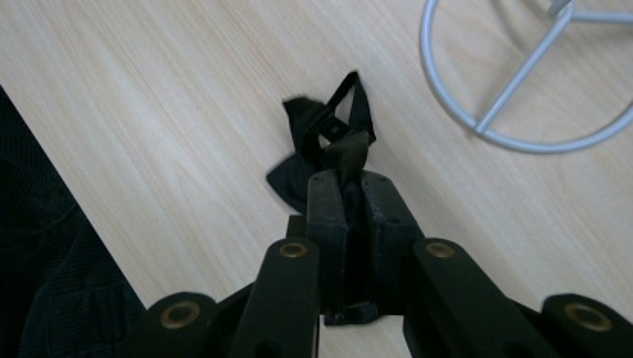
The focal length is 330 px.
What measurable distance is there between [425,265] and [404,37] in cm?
17.2

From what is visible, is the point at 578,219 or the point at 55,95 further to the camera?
the point at 55,95

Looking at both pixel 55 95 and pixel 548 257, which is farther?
pixel 55 95

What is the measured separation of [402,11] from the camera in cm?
20.2

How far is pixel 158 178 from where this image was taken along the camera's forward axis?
203 mm

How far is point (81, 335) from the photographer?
21.9 centimetres

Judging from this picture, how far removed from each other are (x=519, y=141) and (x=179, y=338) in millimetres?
199

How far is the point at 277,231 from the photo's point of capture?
19.6 centimetres

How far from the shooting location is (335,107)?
0.652 ft

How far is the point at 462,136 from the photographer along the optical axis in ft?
0.64

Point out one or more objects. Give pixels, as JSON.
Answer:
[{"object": "bow tie", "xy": [308, 138]}, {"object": "base ring", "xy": [535, 147]}]

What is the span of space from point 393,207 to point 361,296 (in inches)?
0.94

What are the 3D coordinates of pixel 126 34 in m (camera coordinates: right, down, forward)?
(-0.122, -0.093, 0.212)

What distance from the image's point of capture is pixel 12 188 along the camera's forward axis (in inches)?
9.77

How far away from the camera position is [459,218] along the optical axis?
191 mm

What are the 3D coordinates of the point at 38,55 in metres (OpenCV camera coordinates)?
(-0.180, -0.080, 0.214)

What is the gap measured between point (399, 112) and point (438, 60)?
39 millimetres

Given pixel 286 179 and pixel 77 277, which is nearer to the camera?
pixel 286 179
